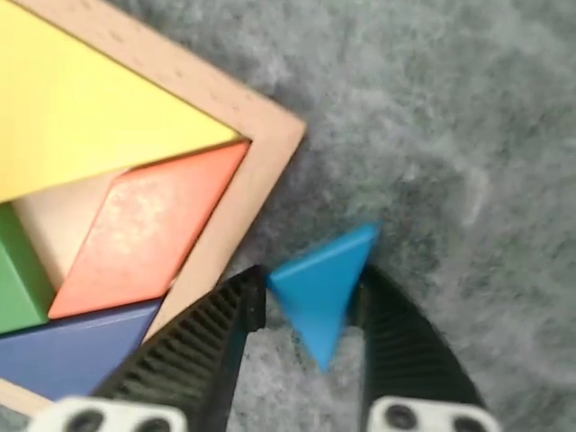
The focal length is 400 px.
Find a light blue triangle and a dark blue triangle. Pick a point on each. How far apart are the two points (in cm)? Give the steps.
Light blue triangle: at (319, 287), depth ~ 11.1 cm
Dark blue triangle: at (71, 351), depth ~ 12.0 cm
Offset in the image plane ~ 7.5 cm
Depth offset = 12.0 - 11.1 = 0.9 cm
Total distance = sqrt(offset in the image plane**2 + depth offset**2) = sqrt(7.5**2 + 0.9**2) = 7.6 cm
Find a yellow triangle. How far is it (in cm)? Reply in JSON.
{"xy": [81, 118], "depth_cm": 9.6}
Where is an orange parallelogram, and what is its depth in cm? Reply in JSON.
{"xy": [144, 226], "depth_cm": 10.7}
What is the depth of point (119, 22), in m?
0.090
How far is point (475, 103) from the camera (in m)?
0.102
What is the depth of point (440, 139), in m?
0.105
